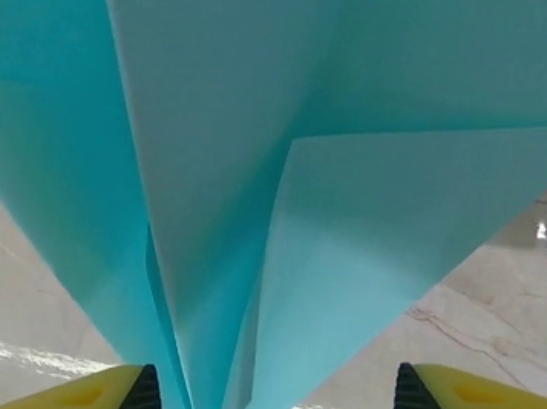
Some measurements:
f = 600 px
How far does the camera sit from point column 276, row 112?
~3.8 in
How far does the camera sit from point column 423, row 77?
~4.0 in
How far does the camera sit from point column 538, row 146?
~4.1 in
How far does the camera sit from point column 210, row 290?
~4.1 in
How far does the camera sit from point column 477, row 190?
~4.2 in
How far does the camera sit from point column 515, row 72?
~3.9 in
